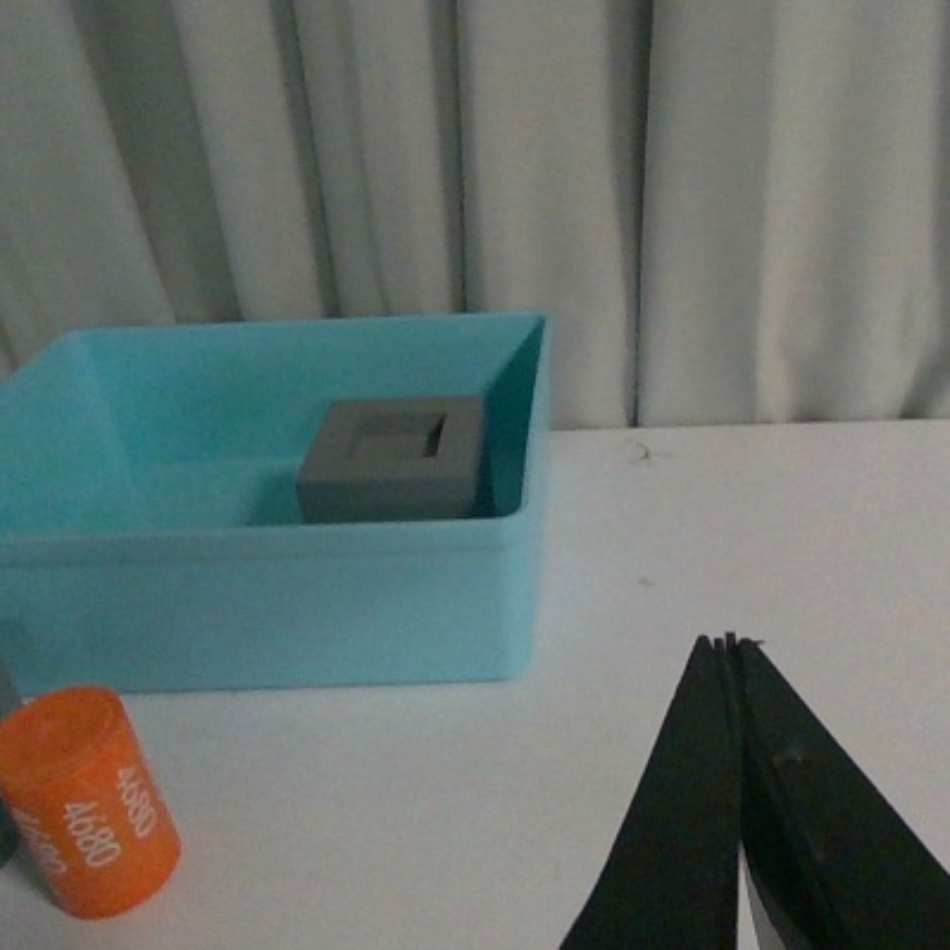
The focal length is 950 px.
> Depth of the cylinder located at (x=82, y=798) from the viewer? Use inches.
~13.1 inches
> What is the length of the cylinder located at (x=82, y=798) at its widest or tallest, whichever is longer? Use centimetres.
~9.2 centimetres
